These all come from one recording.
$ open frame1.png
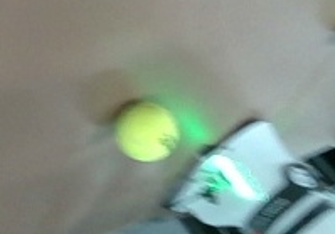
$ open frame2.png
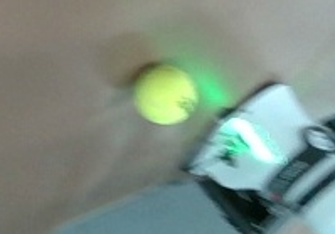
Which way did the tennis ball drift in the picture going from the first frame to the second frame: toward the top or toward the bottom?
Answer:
toward the top
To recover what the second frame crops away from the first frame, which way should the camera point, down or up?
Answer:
up
